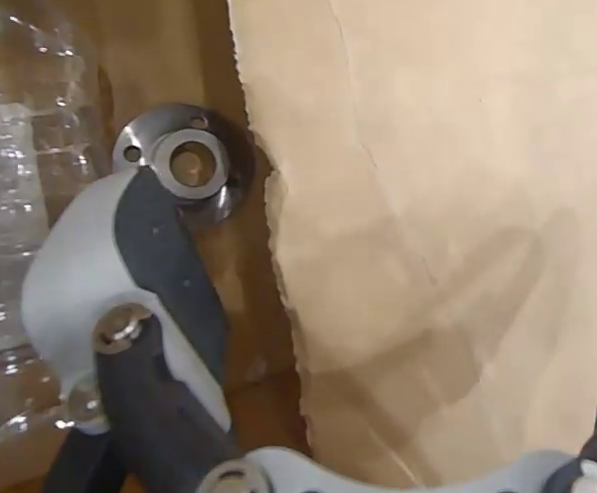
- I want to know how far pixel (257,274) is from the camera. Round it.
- 24 cm.
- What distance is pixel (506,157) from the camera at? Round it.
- Roughly 12 cm from the viewpoint.
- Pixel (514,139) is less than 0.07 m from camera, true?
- No.
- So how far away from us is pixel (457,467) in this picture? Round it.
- Roughly 13 cm from the viewpoint.
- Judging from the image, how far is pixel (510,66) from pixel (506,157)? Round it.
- I get 3 cm.
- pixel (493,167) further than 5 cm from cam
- Yes.
